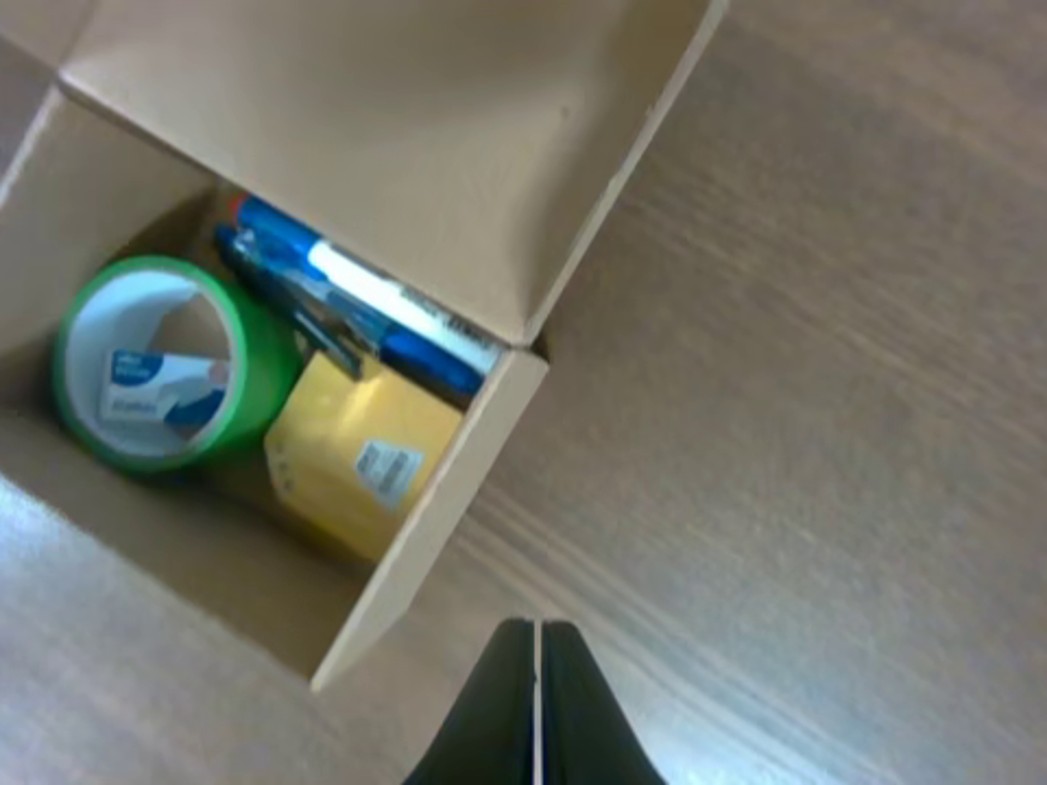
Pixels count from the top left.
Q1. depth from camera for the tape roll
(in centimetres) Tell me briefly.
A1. The tape roll lies at roughly 31.2 centimetres from the camera.

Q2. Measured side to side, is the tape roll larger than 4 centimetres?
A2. yes

